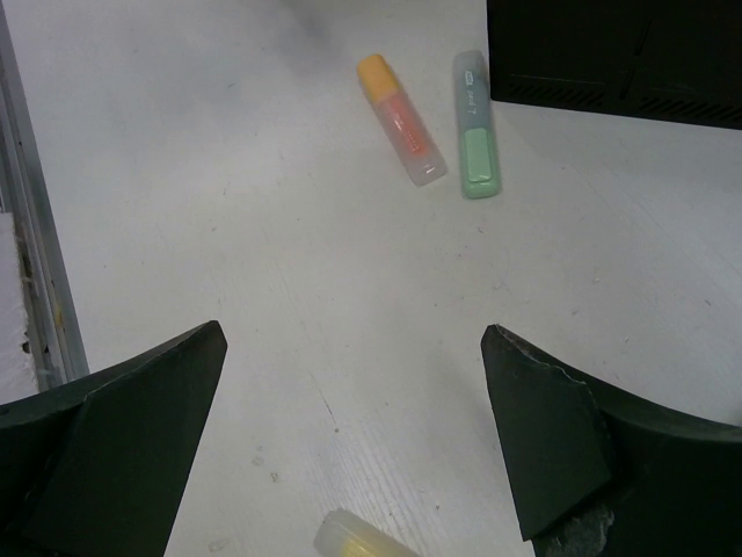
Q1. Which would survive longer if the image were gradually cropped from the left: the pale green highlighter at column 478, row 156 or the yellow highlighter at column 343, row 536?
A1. the pale green highlighter

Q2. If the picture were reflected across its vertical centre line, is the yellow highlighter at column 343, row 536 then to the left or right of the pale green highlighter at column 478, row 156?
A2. right

